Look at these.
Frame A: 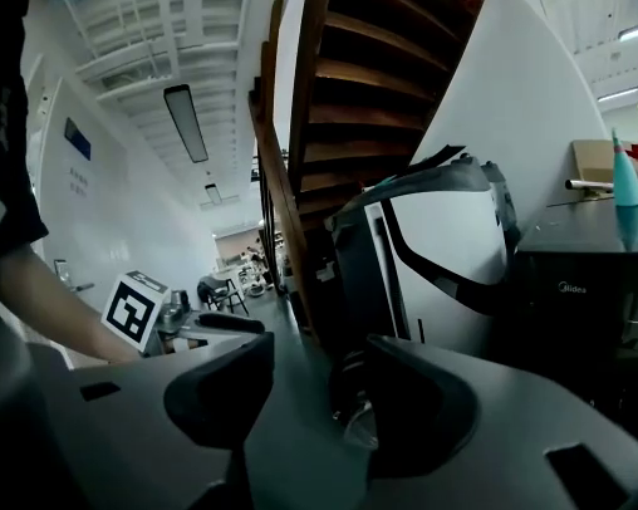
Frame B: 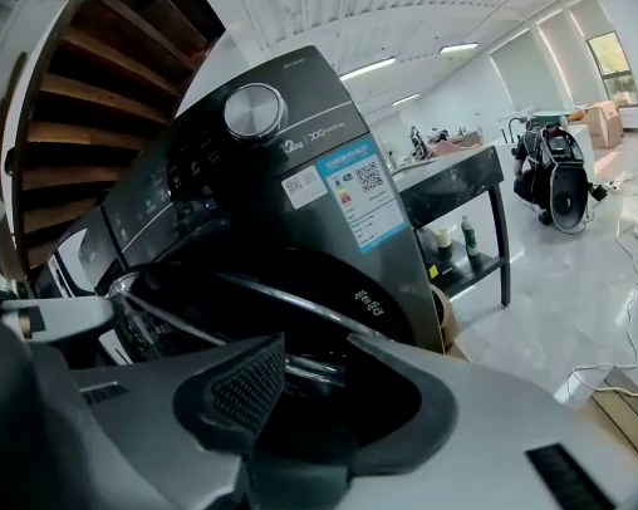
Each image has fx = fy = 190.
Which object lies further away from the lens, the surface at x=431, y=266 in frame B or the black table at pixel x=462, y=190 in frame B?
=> the surface at x=431, y=266 in frame B
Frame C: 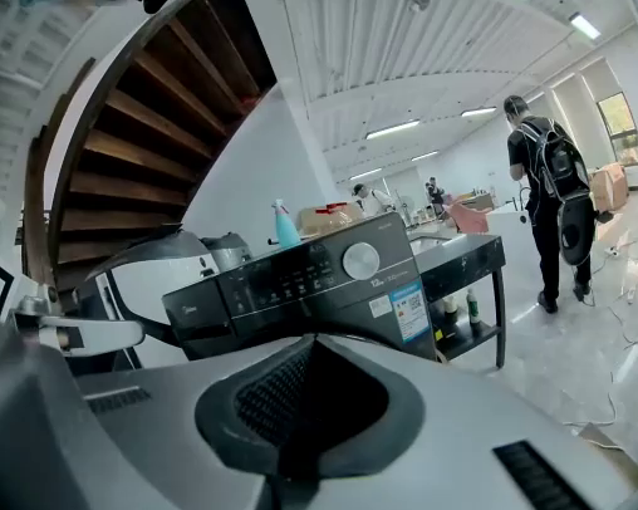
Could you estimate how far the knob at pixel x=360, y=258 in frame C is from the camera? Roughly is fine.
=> 0.3 meters
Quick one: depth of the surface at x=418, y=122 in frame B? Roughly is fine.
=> 4.6 meters
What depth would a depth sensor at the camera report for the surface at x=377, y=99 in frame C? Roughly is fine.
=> 2.6 meters
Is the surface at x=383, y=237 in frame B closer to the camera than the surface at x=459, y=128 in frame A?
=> yes
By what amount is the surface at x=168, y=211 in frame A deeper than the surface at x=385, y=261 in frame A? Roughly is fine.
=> 1.4 meters
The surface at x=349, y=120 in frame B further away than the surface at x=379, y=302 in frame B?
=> no
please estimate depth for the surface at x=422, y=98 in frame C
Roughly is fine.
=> 2.8 meters
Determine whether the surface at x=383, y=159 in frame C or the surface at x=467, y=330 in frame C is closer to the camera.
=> the surface at x=467, y=330 in frame C
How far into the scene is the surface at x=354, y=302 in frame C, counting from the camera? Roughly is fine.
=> 0.3 meters
